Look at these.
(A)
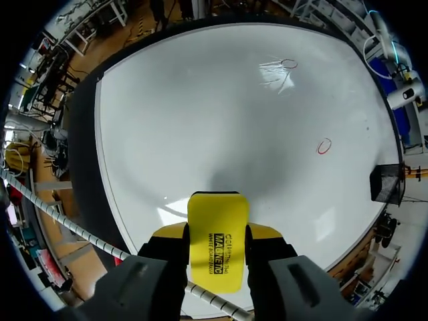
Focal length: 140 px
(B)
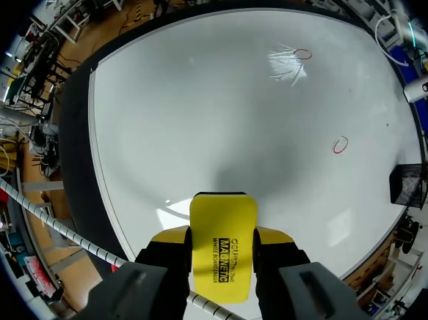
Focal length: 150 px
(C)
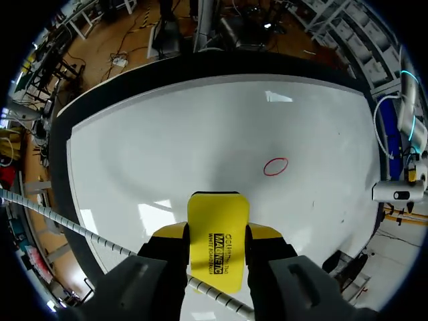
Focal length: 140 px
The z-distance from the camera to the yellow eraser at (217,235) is 9.4 cm.
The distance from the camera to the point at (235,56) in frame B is 18.9 cm.
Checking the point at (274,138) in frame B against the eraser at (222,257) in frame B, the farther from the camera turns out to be the point at (274,138) in frame B.
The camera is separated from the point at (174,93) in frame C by 18.7 cm.
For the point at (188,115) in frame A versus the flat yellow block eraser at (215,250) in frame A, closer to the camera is the flat yellow block eraser at (215,250) in frame A.
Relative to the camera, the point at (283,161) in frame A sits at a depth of 17.9 cm.
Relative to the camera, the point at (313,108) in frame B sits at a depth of 17.8 cm.
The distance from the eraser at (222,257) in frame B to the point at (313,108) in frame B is 21.5 cm.
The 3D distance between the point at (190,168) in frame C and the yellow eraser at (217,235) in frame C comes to 11.0 cm.
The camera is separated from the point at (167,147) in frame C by 18.5 cm.
